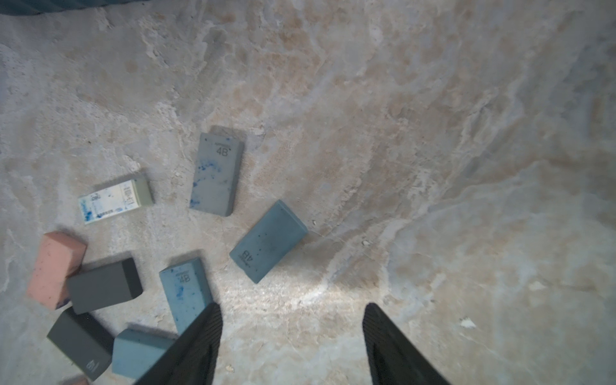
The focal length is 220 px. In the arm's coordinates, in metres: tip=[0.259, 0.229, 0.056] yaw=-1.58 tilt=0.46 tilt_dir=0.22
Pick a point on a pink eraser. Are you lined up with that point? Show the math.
Pink eraser: pixel (55, 268)
Where the gripper would land: (303, 276)
Gap right in the picture ≈ -0.167 m
Gap up in the picture ≈ 0.000 m
Picture right, in the arm's axes = (cos(yaw), sin(yaw)) = (cos(-1.58), sin(-1.58)) = (-0.009, -1.000)
Picture up, in the arm's axes = (-sin(yaw), cos(yaw)) = (1.000, -0.009)
Move = gap right × picture right + gap up × picture up = -0.167 × (-0.009, -1.000) + 0.000 × (1.000, -0.009) = (0.002, 0.167) m
Goal = tip + move = (0.259, 0.229) + (0.002, 0.167) = (0.261, 0.396) m
Distance to move = √(0.002² + 0.167²) = 0.167 m
Lined up (within 0.02 m)? 0.167 ≥ 0.02, so no
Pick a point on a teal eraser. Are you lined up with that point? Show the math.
Teal eraser: pixel (268, 241)
Where the gripper would land: (303, 276)
Gap right in the picture ≈ -0.020 m
Gap up in the picture ≈ 0.023 m
Picture right, in the arm's axes = (cos(yaw), sin(yaw)) = (cos(-1.58), sin(-1.58)) = (-0.009, -1.000)
Picture up, in the arm's axes = (-sin(yaw), cos(yaw)) = (1.000, -0.009)
Move = gap right × picture right + gap up × picture up = -0.020 × (-0.009, -1.000) + 0.023 × (1.000, -0.009) = (0.023, 0.020) m
Goal = tip + move = (0.259, 0.229) + (0.023, 0.020) = (0.282, 0.249) m
Distance to move = √(0.023² + 0.020²) = 0.030 m
Lined up (within 0.02 m)? 0.030 ≥ 0.02, so no
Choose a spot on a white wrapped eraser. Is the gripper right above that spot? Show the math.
White wrapped eraser: pixel (115, 199)
Where the gripper would land: (303, 276)
Gap right in the picture ≈ -0.117 m
Gap up in the picture ≈ 0.045 m
Picture right, in the arm's axes = (cos(yaw), sin(yaw)) = (cos(-1.58), sin(-1.58)) = (-0.009, -1.000)
Picture up, in the arm's axes = (-sin(yaw), cos(yaw)) = (1.000, -0.009)
Move = gap right × picture right + gap up × picture up = -0.117 × (-0.009, -1.000) + 0.045 × (1.000, -0.009) = (0.046, 0.117) m
Goal = tip + move = (0.259, 0.229) + (0.046, 0.117) = (0.305, 0.346) m
Distance to move = √(0.046² + 0.117²) = 0.126 m
Lined up (within 0.02 m)? 0.126 ≥ 0.02, so no
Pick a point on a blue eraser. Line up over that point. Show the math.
Blue eraser: pixel (185, 293)
Where the gripper would land: (303, 276)
Gap right in the picture ≈ -0.074 m
Gap up in the picture ≈ -0.010 m
Picture right, in the arm's axes = (cos(yaw), sin(yaw)) = (cos(-1.58), sin(-1.58)) = (-0.009, -1.000)
Picture up, in the arm's axes = (-sin(yaw), cos(yaw)) = (1.000, -0.009)
Move = gap right × picture right + gap up × picture up = -0.074 × (-0.009, -1.000) + (-0.010) × (1.000, -0.009) = (-0.009, 0.074) m
Goal = tip + move = (0.259, 0.229) + (-0.009, 0.074) = (0.250, 0.303) m
Distance to move = √((-0.009)² + 0.074²) = 0.075 m
Lined up before moving (within 0.02 m)? 0.075 ≥ 0.02, so no
